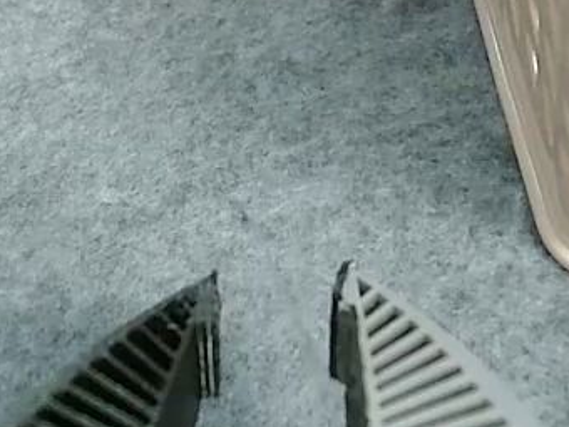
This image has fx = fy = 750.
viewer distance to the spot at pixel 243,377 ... 18.7 cm.
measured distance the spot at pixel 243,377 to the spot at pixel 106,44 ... 13.0 cm.
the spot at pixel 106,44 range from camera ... 25.5 cm.
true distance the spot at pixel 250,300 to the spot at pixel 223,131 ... 5.6 cm.
